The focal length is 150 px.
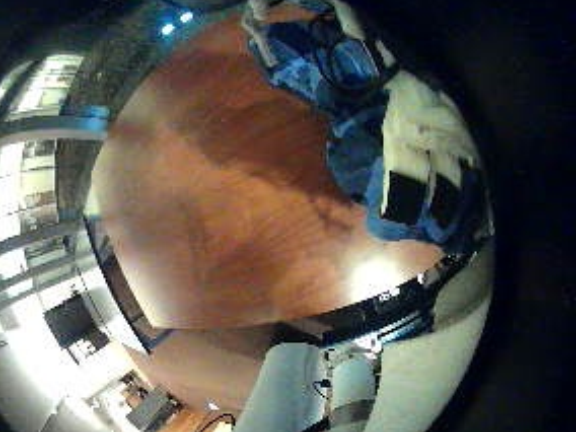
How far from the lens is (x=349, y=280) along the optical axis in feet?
0.658

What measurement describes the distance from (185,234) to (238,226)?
102 mm

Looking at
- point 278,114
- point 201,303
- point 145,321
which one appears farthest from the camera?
point 145,321

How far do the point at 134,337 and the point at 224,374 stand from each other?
5.172 feet

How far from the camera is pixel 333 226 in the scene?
0.198 m

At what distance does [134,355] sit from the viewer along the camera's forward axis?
1407mm

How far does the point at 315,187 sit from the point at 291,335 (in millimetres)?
1229

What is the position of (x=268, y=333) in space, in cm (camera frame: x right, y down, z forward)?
(-8.0, 92.8, 100.5)

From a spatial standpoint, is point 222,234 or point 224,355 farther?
point 224,355

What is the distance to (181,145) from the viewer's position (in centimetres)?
20.3

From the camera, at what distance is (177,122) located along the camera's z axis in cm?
20.0

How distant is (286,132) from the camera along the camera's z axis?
7.59 inches

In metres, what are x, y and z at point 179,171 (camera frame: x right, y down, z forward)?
(-0.169, -0.084, 0.207)

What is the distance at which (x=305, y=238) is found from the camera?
0.202 m

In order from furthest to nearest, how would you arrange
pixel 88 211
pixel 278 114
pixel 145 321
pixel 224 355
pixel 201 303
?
pixel 145 321 > pixel 224 355 > pixel 88 211 > pixel 201 303 > pixel 278 114

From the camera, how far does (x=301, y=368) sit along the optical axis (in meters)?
0.697

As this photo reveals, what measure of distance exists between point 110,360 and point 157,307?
233.52 inches

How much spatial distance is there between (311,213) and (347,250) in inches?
2.59

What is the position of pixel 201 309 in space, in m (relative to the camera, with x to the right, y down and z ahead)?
(-0.156, 0.183, 0.225)

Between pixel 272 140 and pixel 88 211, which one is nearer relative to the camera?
pixel 272 140

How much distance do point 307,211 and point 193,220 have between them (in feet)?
0.564

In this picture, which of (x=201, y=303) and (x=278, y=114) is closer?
(x=278, y=114)

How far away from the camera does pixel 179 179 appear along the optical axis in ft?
0.682
